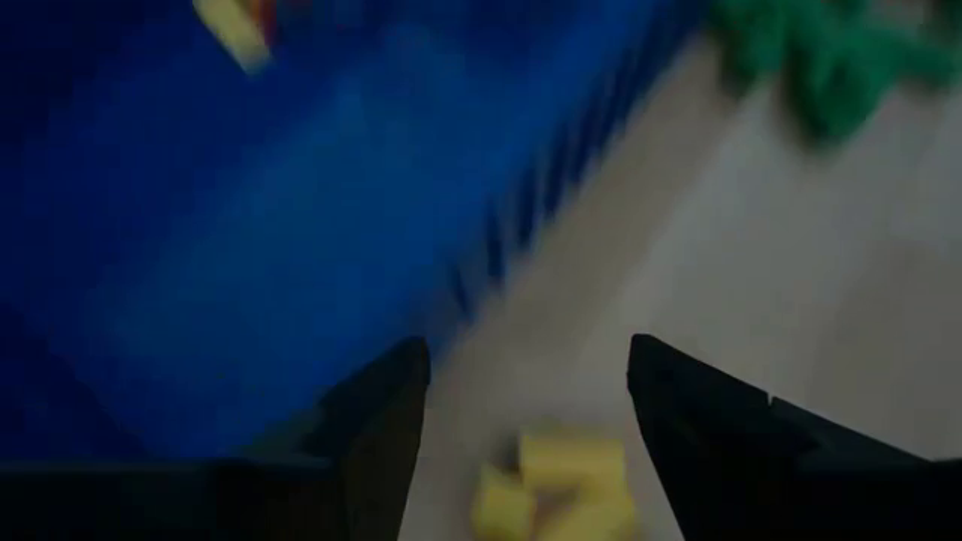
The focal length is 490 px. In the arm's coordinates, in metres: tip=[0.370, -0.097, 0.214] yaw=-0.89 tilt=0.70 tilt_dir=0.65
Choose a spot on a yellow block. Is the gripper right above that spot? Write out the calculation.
Yellow block: pixel (502, 513)
Going straight down, the gripper lands at: (494, 421)
Gap right in the image: about 0.003 m
Gap up in the image: about -0.051 m
Image right, in the arm's axes = (cos(yaw), sin(yaw)) = (cos(-0.89), sin(-0.89)) = (0.629, -0.777)
Image up, in the arm's axes = (-sin(yaw), cos(yaw)) = (0.777, 0.629)
Move = gap right * image right + gap up * image up = 0.003 * (0.629, -0.777) + (-0.051) * (0.777, 0.629) = (-0.038, -0.034) m
New position = tip + move = (0.370, -0.097) + (-0.038, -0.034) = (0.332, -0.131) m
Length of the move = sqrt((-0.038)^2 + (-0.034)^2) = 0.051 m
Lined up (within 0.02 m)? 0.051 >= 0.02, so no
